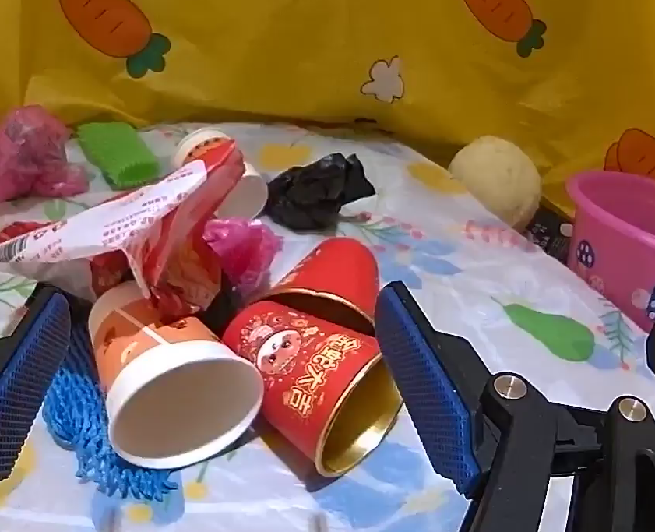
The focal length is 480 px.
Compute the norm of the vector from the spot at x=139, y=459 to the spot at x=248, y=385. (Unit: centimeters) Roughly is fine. 6 centimeters
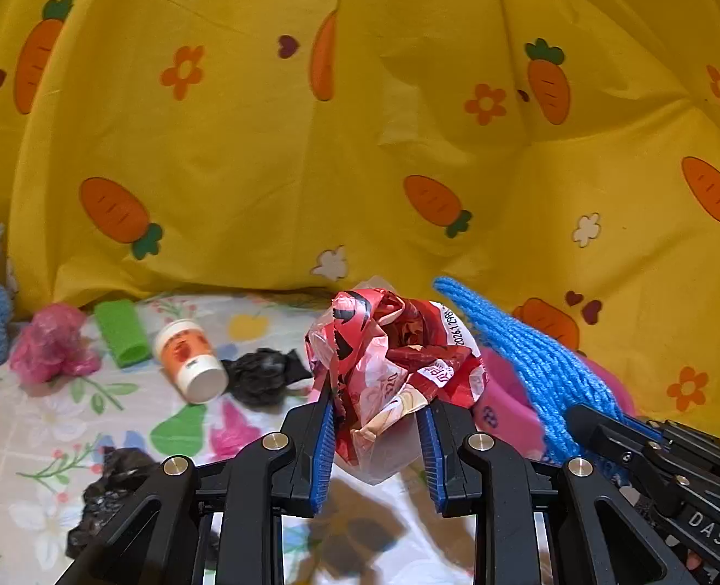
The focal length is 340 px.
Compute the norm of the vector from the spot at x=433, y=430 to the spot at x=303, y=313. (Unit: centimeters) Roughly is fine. 46 centimeters
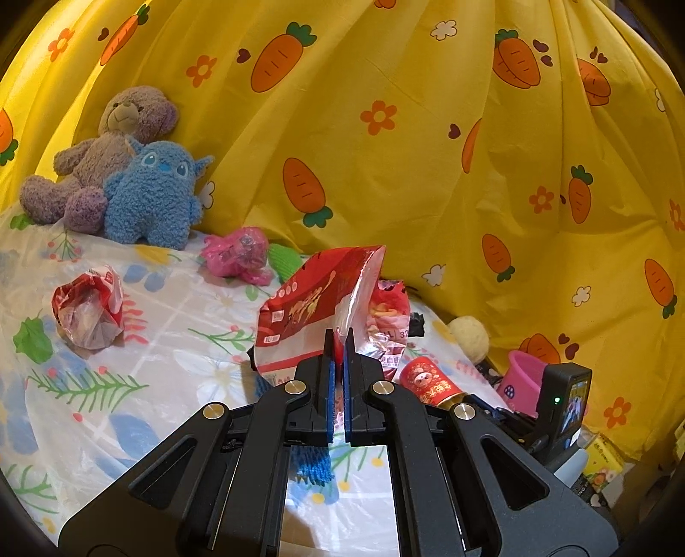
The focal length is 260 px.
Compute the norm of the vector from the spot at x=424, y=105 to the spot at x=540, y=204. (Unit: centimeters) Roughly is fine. 44 centimeters
